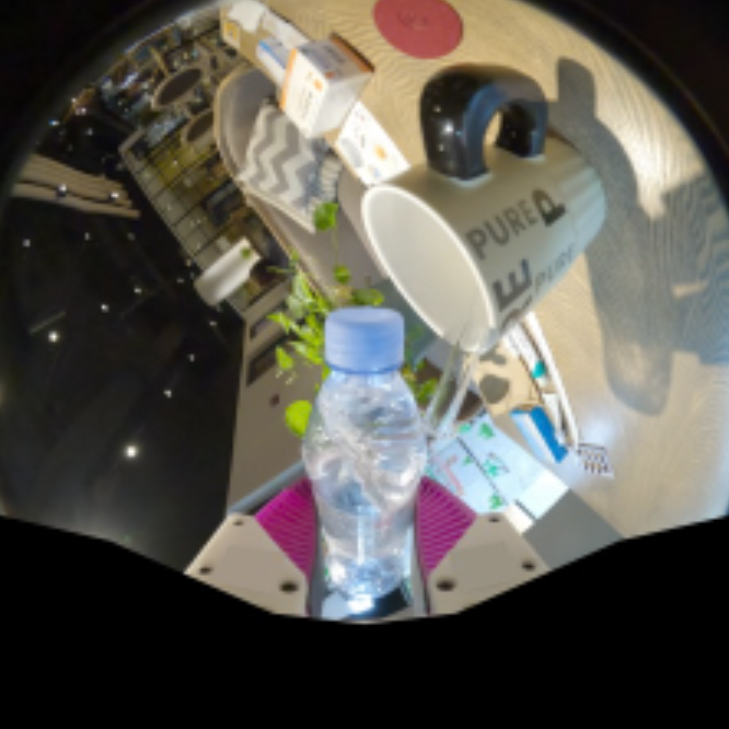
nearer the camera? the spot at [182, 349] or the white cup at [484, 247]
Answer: The white cup at [484, 247]
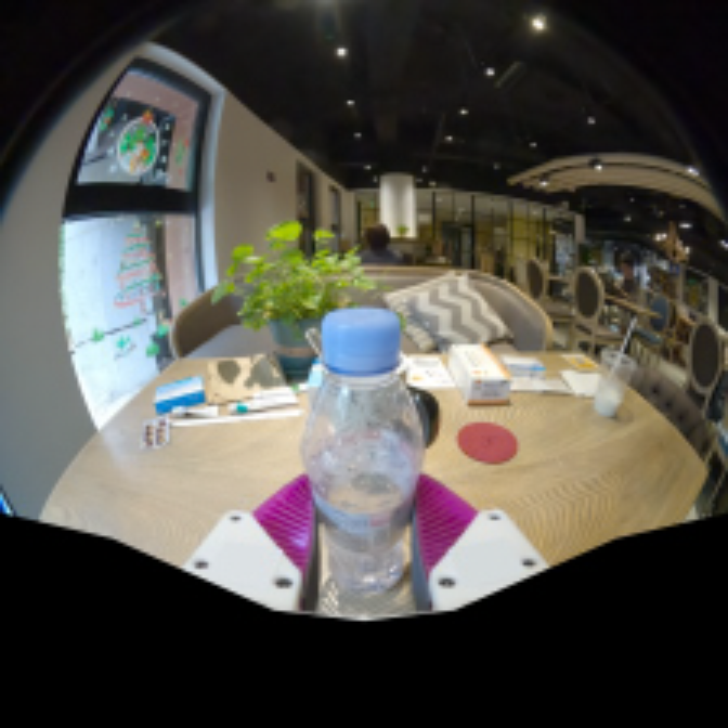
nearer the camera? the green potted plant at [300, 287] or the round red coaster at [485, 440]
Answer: The round red coaster
